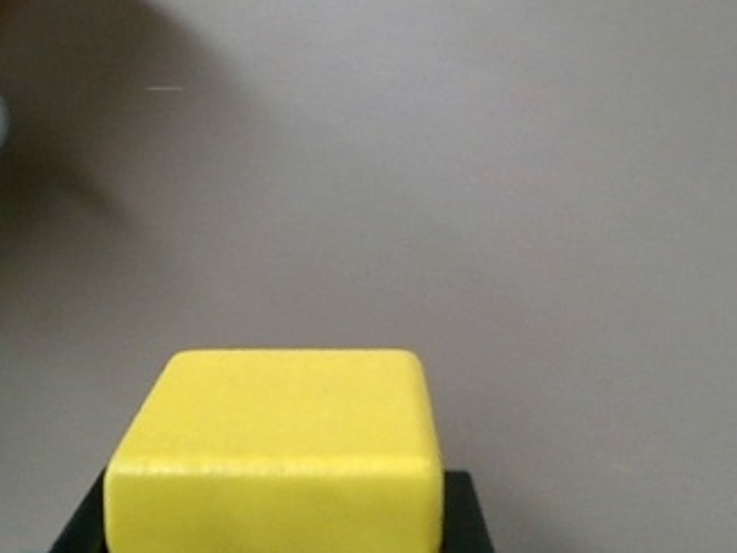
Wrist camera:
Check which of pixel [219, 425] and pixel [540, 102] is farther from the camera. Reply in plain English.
Pixel [540, 102] is deeper.

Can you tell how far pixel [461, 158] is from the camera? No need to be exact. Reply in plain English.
I'd say 40 centimetres.

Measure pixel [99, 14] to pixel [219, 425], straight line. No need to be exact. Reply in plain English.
Straight line: 34 centimetres.

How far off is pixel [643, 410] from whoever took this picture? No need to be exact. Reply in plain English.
Maybe 40 centimetres.

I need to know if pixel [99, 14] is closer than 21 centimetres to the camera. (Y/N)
N

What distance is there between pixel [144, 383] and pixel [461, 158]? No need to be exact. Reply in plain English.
roughly 19 centimetres

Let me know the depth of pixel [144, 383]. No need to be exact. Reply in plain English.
Its depth is about 43 centimetres.

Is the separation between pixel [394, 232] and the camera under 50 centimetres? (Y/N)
Y

